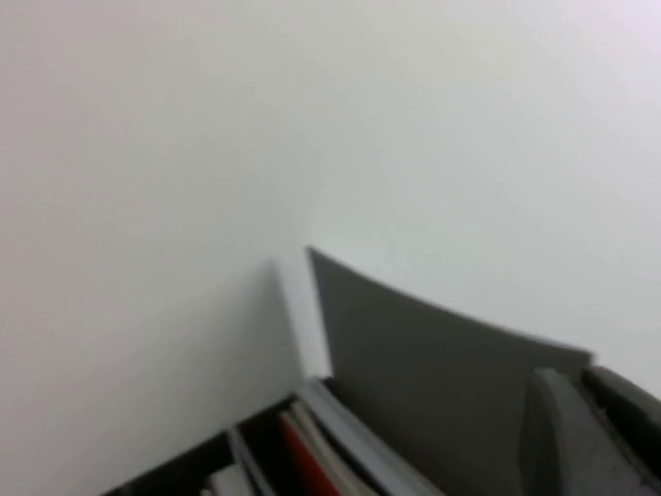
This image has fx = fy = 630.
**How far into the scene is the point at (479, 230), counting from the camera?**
approximately 51.9 centimeters

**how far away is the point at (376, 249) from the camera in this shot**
approximately 47.8 centimeters

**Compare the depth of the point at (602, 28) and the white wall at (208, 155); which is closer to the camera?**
the white wall at (208, 155)

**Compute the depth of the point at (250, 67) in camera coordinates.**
approximately 39.4 centimeters

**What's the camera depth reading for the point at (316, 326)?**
approximately 47.4 centimeters

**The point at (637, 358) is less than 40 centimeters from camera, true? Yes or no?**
no

